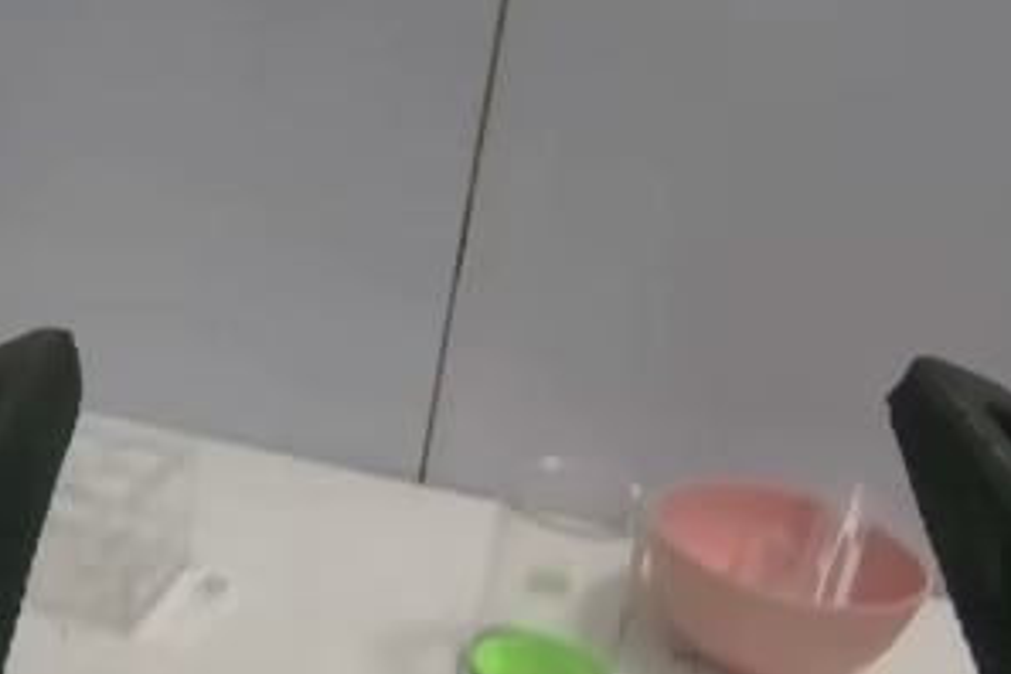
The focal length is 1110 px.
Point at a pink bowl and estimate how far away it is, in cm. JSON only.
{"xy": [730, 522], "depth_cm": 65.9}
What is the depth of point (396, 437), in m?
0.763
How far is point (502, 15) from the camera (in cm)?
65.4
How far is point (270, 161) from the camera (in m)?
0.715
